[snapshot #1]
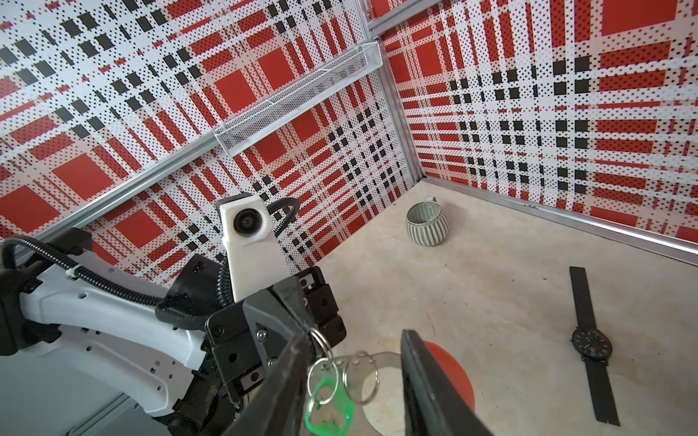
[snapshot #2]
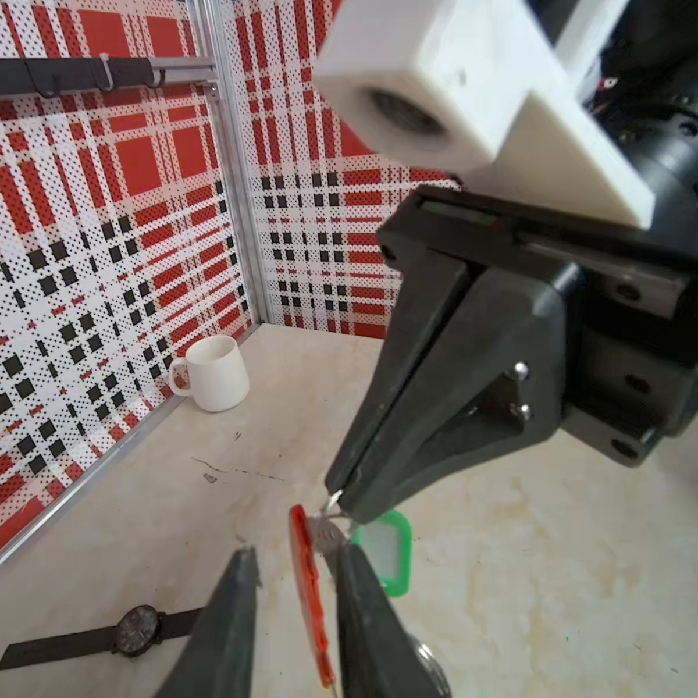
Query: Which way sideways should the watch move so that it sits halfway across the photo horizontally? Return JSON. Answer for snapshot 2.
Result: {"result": "right"}
